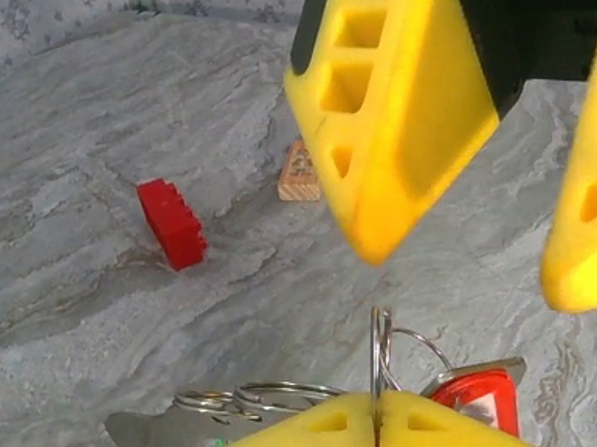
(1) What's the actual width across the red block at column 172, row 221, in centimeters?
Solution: Around 2.6 centimeters, I'd say.
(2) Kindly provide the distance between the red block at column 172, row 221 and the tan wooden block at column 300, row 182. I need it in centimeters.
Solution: The distance is about 9.6 centimeters.
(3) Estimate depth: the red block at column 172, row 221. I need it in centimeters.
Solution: The depth is 38.7 centimeters.
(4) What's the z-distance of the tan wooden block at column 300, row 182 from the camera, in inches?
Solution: Maybe 17.4 inches.
